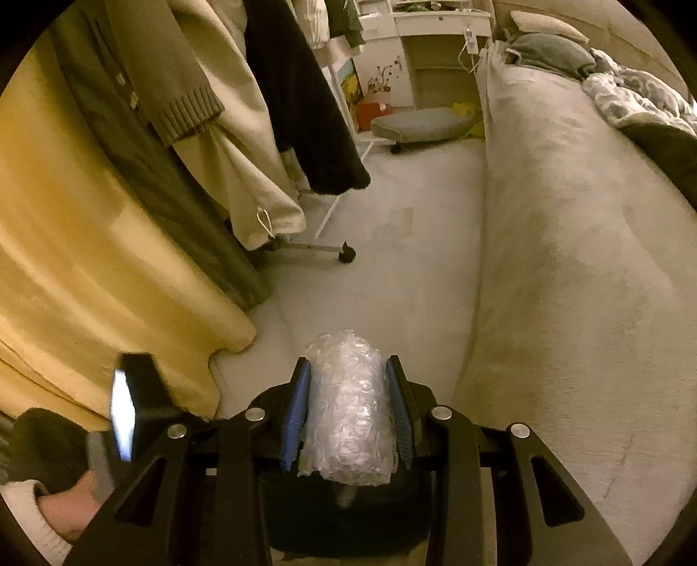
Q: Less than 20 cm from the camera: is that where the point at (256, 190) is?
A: no
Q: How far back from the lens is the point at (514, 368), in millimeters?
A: 180 mm
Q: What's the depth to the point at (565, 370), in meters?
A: 0.124 m
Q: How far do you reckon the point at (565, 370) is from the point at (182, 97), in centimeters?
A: 42.5 cm
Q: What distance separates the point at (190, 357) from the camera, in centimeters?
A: 56.9 cm
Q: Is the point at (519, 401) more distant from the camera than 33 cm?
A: no
